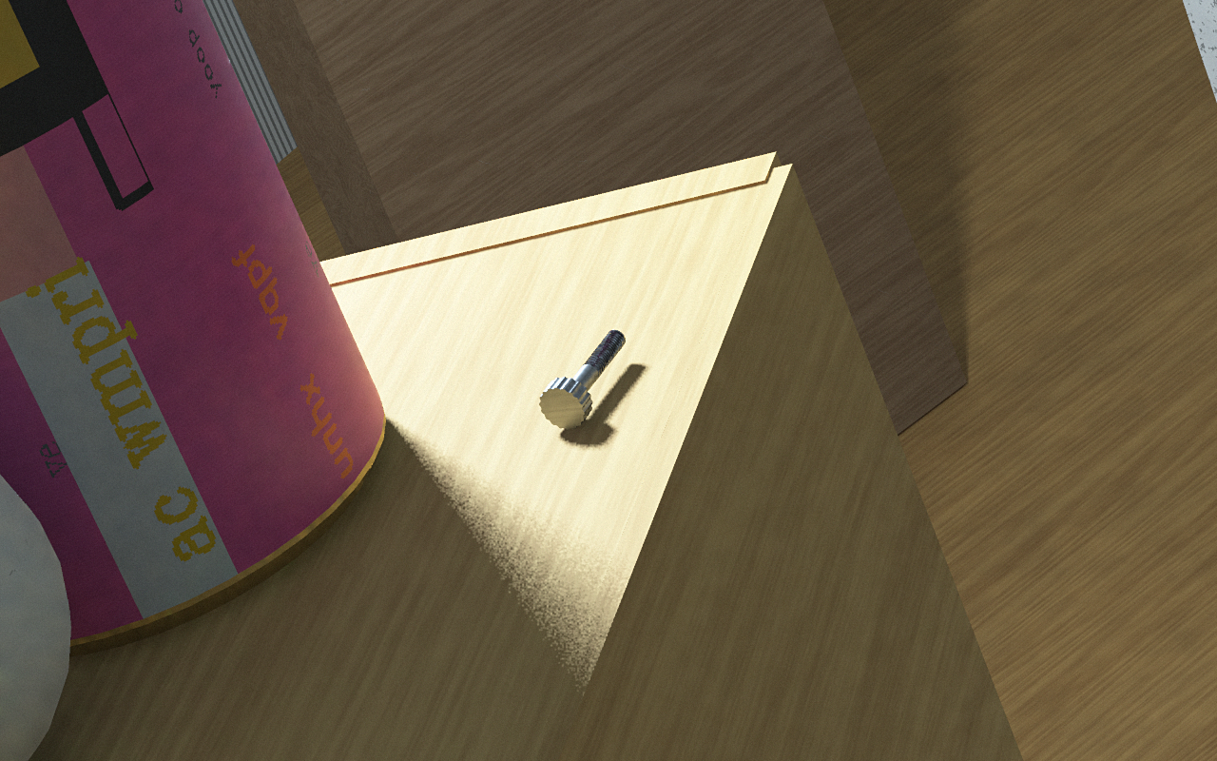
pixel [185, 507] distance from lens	56.4 centimeters
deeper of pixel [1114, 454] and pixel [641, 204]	pixel [1114, 454]
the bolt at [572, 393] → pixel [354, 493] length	3.5 centimeters
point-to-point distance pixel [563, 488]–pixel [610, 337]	3.4 centimeters
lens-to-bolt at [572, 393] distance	57.9 centimeters
